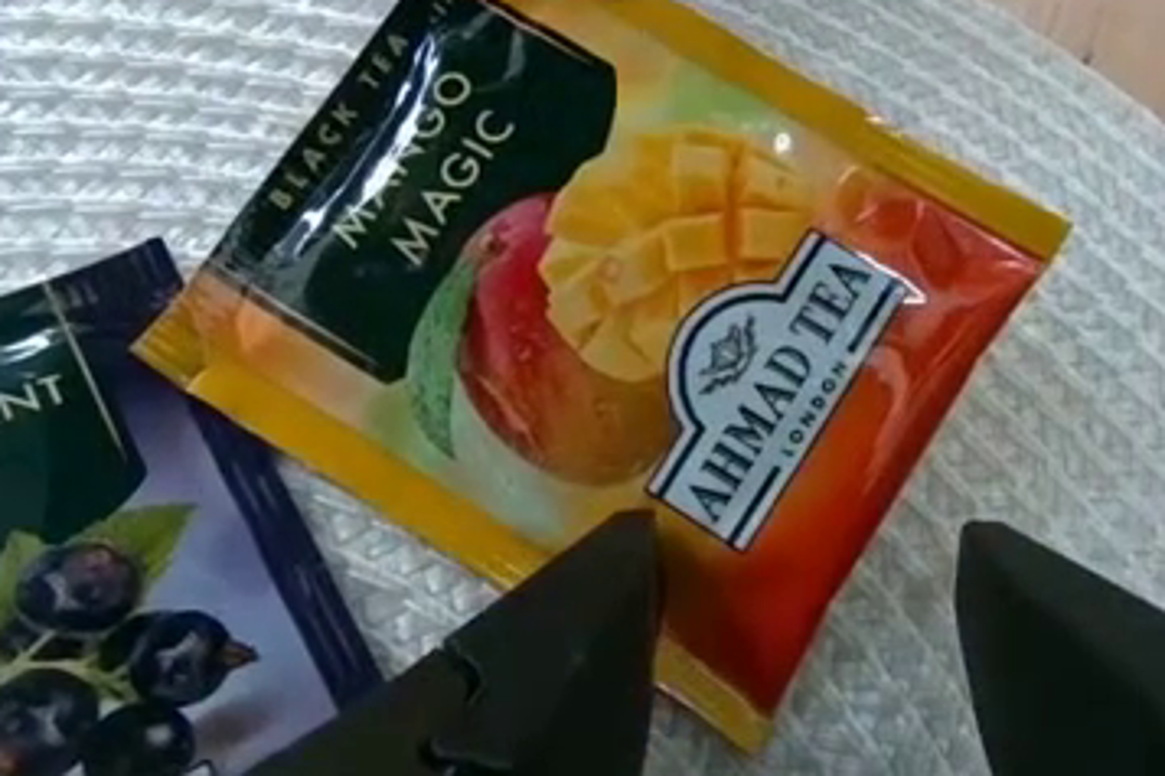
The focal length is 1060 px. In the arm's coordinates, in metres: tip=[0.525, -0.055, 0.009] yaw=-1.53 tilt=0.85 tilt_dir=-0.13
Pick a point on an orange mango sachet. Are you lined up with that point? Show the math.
Orange mango sachet: at (660, 350)
Where the gripper would land, going straight down: (827, 574)
Offset right in the image ≈ -0.019 m
Offset up in the image ≈ 0.017 m
Image right, in the arm's axes = (cos(yaw), sin(yaw)) = (cos(-1.53), sin(-1.53)) = (0.041, -0.999)
Image up, in the arm's axes = (-sin(yaw), cos(yaw)) = (0.999, 0.041)
Move = offset right × image right + offset up × image up = -0.019 × (0.041, -0.999) + 0.017 × (0.999, 0.041) = (0.016, 0.020) m
Goal = tip + move = (0.525, -0.055) + (0.016, 0.020) = (0.541, -0.035) m
Distance to move = √(0.016² + 0.020²) = 0.026 m
Lined up (within 0.02 m)? 0.026 ≥ 0.02, so no
